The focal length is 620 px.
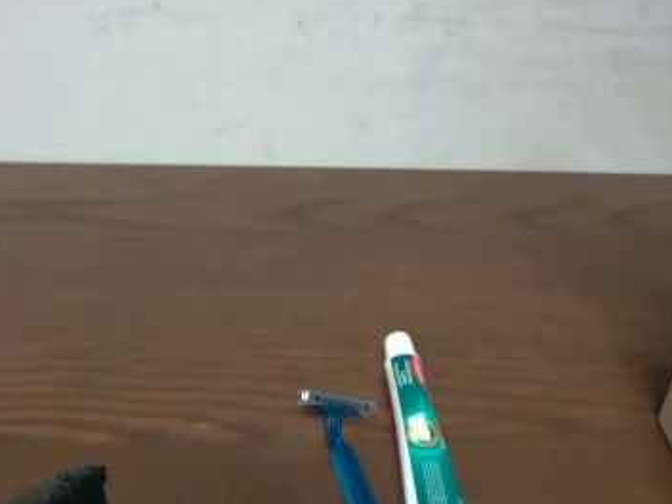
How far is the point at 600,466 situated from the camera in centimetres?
30.0

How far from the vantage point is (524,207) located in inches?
21.55

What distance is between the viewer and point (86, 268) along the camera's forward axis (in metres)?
0.459

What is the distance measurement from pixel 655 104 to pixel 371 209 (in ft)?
0.972

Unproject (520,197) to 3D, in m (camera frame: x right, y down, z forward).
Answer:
(0.171, -0.050, 0.563)

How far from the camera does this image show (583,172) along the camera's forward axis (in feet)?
2.002

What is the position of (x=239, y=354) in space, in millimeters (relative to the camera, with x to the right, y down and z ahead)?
(-57, 62, 377)

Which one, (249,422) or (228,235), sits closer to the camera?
(249,422)

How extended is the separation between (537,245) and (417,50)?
0.674ft

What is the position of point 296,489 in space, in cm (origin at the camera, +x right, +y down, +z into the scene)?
(-1.8, 11.3, 29.3)

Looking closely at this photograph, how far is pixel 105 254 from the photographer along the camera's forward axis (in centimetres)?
47.5

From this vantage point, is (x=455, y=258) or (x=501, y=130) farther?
(x=501, y=130)

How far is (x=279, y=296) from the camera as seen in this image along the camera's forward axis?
16.87 inches

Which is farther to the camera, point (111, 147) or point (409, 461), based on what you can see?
point (111, 147)

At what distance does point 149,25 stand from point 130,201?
15.0 centimetres

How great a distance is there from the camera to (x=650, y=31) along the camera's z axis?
53.8 centimetres

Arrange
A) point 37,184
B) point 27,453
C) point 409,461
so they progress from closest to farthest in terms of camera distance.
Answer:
point 409,461 → point 27,453 → point 37,184

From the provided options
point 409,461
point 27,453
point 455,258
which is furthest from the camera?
point 455,258

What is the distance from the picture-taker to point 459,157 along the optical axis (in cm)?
60.5

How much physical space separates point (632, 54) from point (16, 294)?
541mm

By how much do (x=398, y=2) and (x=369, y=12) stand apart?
2.6cm

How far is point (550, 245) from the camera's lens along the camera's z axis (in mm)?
491

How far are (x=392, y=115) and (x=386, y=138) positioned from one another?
0.075ft
